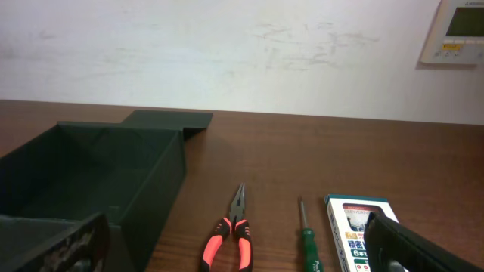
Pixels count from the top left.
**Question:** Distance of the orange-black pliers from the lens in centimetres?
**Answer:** around 30.2cm

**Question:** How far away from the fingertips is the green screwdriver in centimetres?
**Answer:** around 20.2cm

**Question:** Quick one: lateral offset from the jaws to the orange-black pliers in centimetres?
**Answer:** left 0.5cm

